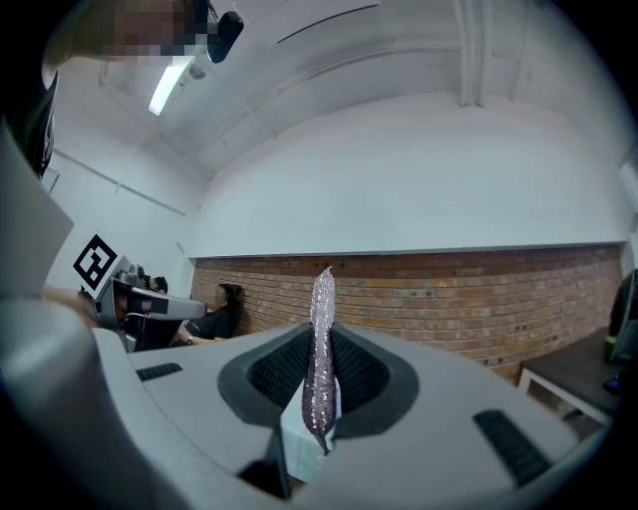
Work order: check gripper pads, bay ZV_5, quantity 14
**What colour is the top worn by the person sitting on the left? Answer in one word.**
Black

**Tell me if the spot at pixel (289, 306) is beyond 80 centimeters from the camera. Yes or no?**
Yes.

**Quick one: how much further out is the spot at pixel (364, 125) than the glittery pink-silver scrubber at pixel (322, 354) in centimetres? Number only.**
100

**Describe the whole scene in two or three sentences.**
A wide, fisheye view shows a room with white upper walls and a band of brick below. In the middle foreground, a long, glittery object stands upright in front of a grey device with dark ribbed parts. A person with dark hair sits on the left, near a square black-and-white marker.

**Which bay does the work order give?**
The work order gives bay ZV_5.

**what depth is the spot at pixel (201, 176) at
Give it in centimetres. Number only.**
233

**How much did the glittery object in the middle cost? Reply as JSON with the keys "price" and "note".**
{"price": null, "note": "The price can't be told from the photo."}

**Need depth of the spot at pixel (340, 313) from the camera. Give it in centimetres. Number only.**
92

